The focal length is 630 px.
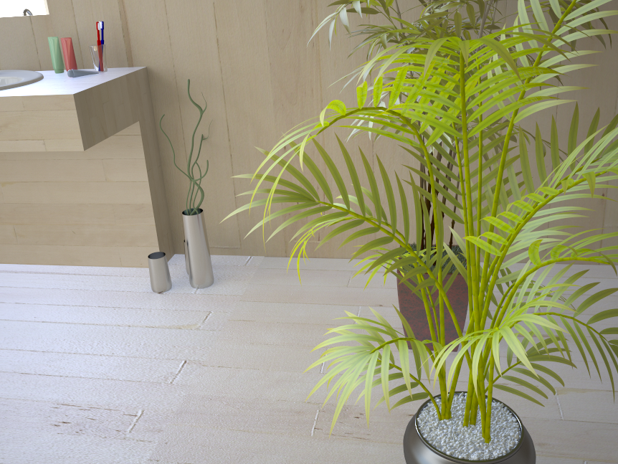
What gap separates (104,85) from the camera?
2044 millimetres

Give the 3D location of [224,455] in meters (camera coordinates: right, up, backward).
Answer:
(-0.20, -0.54, -1.54)

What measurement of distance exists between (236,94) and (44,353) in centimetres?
110

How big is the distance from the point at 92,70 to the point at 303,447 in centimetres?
159

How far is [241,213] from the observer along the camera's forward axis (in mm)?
2516

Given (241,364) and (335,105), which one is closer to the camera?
(335,105)

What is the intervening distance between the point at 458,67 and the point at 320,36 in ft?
3.64

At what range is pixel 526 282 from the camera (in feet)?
3.87

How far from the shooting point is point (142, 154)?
7.69ft

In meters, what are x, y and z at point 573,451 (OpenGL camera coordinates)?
(0.61, -0.50, -1.49)

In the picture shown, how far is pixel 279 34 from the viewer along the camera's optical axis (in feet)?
7.26

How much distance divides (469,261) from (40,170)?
185 centimetres

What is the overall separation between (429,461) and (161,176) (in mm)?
1643

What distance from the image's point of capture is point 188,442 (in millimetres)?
1591

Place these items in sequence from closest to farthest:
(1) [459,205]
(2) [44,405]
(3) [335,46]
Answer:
(1) [459,205]
(2) [44,405]
(3) [335,46]

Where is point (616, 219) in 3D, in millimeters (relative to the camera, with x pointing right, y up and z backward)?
(1086, 46, -2258)

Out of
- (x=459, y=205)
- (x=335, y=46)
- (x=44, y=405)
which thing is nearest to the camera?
(x=459, y=205)

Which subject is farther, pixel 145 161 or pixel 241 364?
pixel 145 161

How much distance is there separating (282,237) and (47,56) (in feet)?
3.77

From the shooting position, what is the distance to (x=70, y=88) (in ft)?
6.47

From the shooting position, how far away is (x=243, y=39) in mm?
2242

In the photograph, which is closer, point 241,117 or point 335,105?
point 335,105

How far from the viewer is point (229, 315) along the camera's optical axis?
215 centimetres
